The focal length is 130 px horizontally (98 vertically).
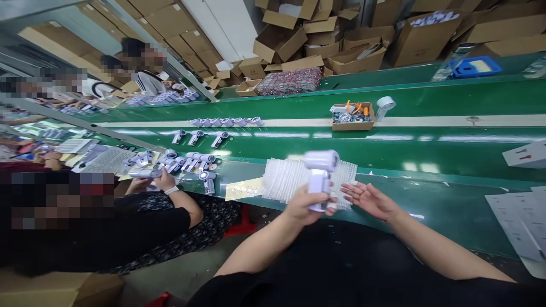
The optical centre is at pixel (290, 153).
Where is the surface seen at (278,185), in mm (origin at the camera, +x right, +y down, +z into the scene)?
(-50, 173, 537)

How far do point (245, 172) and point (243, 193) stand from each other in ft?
0.59

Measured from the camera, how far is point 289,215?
259 millimetres

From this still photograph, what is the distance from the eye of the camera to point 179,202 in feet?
2.06

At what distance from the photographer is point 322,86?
39.42 inches

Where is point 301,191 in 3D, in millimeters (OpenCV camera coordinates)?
(20, 104, 277)

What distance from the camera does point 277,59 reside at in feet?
6.86

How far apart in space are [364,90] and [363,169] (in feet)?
2.38

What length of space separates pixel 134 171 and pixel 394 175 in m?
1.24

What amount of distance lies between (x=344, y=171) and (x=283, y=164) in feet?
0.87

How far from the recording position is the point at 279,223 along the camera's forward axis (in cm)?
26.1

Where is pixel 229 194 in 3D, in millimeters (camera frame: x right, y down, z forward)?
(-306, 269, 660)

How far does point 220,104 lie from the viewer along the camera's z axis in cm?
133.1

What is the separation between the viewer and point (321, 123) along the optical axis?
0.79 meters

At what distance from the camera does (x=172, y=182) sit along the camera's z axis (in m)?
0.68

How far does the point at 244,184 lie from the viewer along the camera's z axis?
2.242 ft
